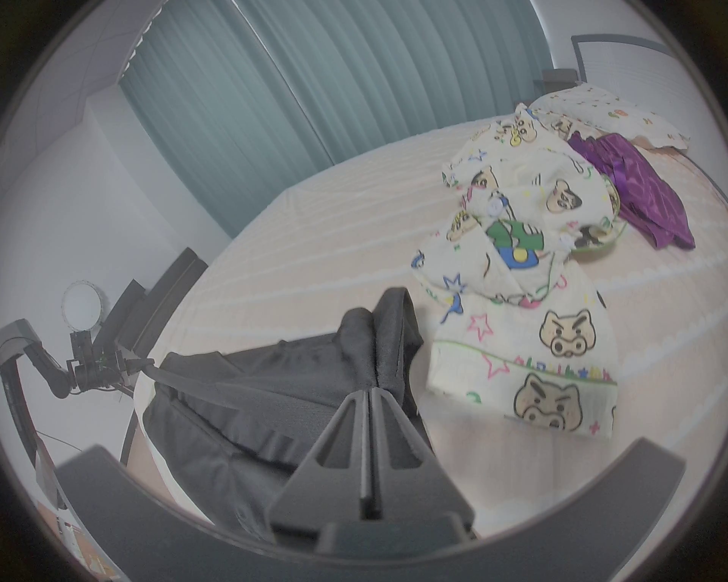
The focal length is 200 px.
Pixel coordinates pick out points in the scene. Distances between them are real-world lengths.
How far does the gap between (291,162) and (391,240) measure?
1.61 metres

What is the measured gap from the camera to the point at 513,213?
0.13m

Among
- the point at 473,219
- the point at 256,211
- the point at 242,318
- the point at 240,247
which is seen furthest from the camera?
the point at 256,211

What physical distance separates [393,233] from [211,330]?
0.42 m

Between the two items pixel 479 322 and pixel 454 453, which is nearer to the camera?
pixel 454 453

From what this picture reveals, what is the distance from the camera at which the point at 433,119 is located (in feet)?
3.19

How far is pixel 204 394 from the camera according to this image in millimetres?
211

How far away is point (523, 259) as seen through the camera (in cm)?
13.1

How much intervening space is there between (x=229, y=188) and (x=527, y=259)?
7.828 feet

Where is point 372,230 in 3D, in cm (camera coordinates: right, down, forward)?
(1.6, -10.4, 32.7)

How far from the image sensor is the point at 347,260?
301mm

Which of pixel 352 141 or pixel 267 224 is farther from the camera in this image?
pixel 352 141

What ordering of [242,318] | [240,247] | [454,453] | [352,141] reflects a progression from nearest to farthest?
1. [454,453]
2. [242,318]
3. [240,247]
4. [352,141]

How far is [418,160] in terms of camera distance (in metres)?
0.50

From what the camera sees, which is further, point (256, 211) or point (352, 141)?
point (256, 211)

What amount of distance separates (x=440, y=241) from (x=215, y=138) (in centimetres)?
221.3

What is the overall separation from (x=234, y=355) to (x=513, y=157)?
17.95 inches

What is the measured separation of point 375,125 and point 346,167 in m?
0.56

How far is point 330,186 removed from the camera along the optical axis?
27.20 inches

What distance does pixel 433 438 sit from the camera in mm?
115

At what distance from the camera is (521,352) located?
0.12 metres

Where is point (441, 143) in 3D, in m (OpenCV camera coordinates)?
(0.273, -0.521, 0.561)

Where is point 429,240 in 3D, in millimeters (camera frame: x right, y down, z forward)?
(72, -55, 205)
